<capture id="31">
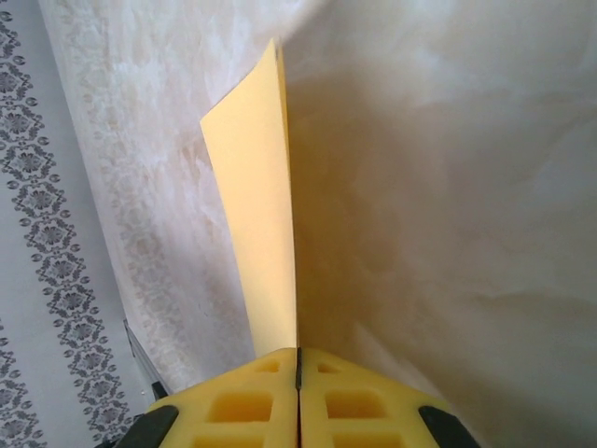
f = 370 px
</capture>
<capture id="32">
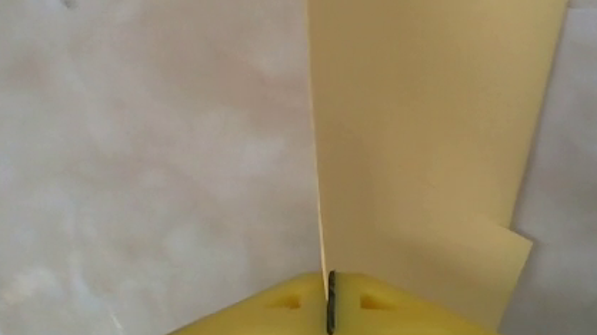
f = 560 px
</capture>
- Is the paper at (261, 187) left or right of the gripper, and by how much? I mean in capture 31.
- Left by 1.3 centimetres.
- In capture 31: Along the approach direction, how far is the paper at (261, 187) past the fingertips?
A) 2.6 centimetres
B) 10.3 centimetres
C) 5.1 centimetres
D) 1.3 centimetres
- C)
